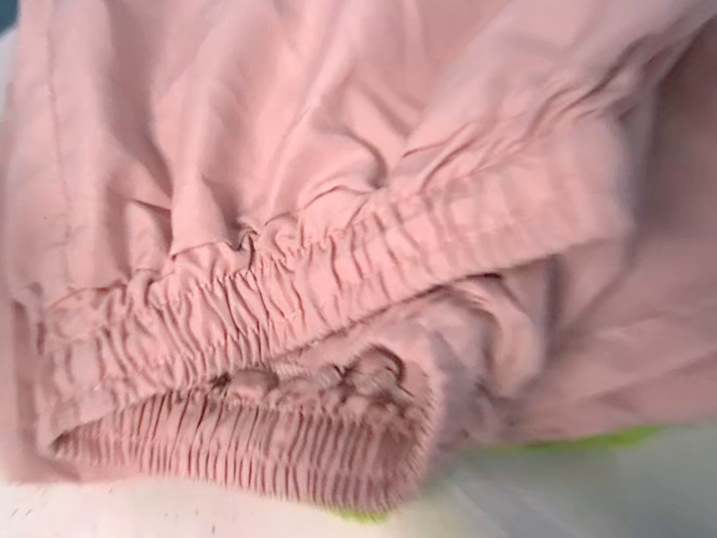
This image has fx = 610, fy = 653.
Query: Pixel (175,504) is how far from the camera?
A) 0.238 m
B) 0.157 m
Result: A
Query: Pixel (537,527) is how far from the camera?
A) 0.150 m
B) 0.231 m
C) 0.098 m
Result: B
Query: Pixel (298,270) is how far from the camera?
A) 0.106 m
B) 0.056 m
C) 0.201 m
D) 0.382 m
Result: C
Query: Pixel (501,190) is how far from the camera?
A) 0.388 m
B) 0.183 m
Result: B
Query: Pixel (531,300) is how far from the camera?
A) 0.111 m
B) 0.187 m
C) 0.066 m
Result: B
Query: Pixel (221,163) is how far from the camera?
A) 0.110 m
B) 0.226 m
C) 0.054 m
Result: B
